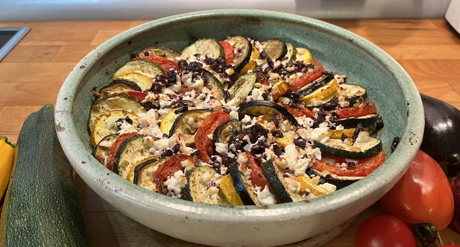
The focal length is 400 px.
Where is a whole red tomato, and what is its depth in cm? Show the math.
Location: (421, 198)
Endpoints: (418, 150), (425, 242)
Span in pixels = √((425 − 418)² + (242 − 150)²) = 92 px
True span ≈ 7.4 cm
Depth = focal length × true span / span in pixels = 400 × 7.4 / 92 = 32.2 cm
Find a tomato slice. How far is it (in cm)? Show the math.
Location: (347, 111)
Endpoints: (288, 110), (376, 108)
Span in pixels = √((376 − 288)² + (110 − 108)²) = 88 px
True span ≈ 8.2 cm
Depth = focal length × true span / span in pixels = 400 × 8.2 / 88 = 37.3 cm
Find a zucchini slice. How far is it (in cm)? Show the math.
Location: (351, 149)
Endpoints: (314, 146), (381, 149)
Span in pixels = √((381 − 314)² + (149 − 146)²) = 67 px
True span ≈ 5.5 cm
Depth = focal length × true span / span in pixels = 400 × 5.5 / 67 = 32.8 cm
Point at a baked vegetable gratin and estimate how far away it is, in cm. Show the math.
Location: (235, 123)
Endpoints: (90, 113), (380, 127)
Span in pixels = √((380 − 90)² + (127 − 113)²) = 290 px
True span ≈ 25.4 cm
Depth = focal length × true span / span in pixels = 400 × 25.4 / 290 = 35.0 cm
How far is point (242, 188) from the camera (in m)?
0.280
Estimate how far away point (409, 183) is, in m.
0.323
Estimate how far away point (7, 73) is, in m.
0.514
